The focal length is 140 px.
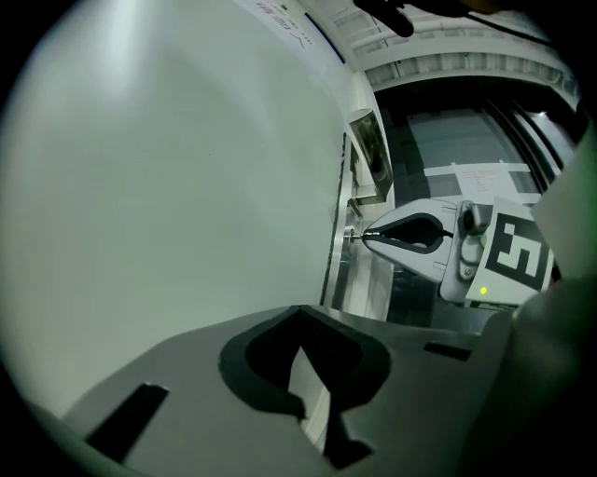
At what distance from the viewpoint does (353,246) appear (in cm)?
19.5

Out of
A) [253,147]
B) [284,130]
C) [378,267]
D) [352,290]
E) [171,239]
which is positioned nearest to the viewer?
[171,239]

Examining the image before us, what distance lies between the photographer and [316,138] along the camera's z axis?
0.509 ft

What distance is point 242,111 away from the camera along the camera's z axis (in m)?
0.081

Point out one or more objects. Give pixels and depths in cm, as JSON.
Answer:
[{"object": "key", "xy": [355, 235], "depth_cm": 19.7}]

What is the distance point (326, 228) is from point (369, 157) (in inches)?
3.75

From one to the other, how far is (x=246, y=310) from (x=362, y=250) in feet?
0.655

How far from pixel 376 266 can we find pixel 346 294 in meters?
0.083

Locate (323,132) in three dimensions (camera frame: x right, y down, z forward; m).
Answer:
(0.036, -0.146, 0.168)

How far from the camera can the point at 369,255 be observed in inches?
8.62

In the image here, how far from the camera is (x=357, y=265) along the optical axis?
214 millimetres

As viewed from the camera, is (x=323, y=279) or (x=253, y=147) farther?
(x=323, y=279)

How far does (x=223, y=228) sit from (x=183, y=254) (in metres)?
0.027

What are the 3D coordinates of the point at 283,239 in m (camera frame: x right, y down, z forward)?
(-0.012, 0.002, 0.114)

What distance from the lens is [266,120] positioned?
98 mm

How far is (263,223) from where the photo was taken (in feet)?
0.327

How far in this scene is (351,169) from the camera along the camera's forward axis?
0.657 feet

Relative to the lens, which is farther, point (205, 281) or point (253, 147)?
point (253, 147)
